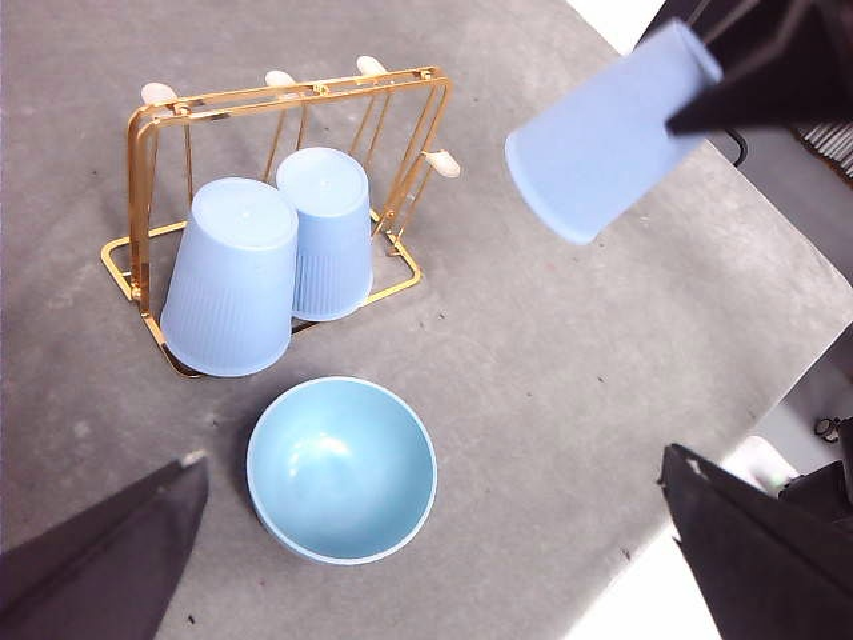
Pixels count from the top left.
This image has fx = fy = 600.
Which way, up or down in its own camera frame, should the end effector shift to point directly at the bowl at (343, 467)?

Down.

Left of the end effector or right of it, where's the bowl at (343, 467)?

Left.

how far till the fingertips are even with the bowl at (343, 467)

About 0.256 meters.

